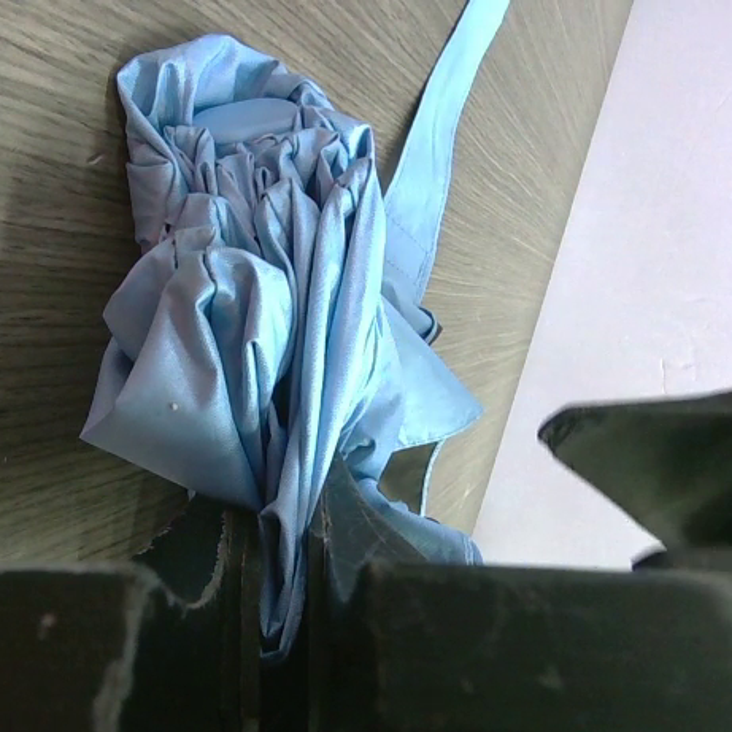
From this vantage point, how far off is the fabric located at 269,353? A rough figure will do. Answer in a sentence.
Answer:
I'd estimate 100 mm.
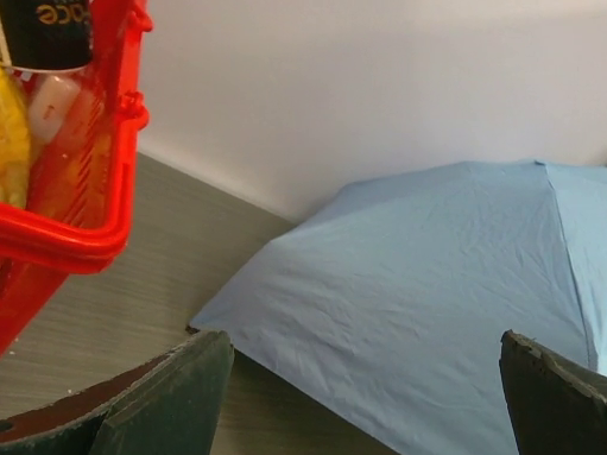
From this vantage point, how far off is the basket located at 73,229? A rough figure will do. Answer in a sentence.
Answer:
I'd estimate 220 mm.
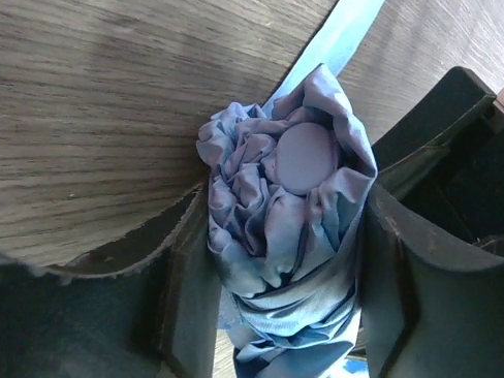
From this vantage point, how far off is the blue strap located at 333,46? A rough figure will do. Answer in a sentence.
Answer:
I'd estimate 185 mm.
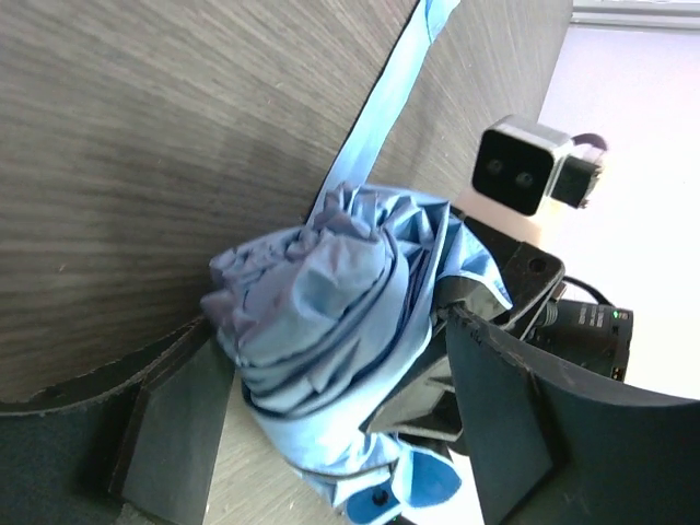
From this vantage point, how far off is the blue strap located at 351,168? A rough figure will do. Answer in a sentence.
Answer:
I'd estimate 200 mm.
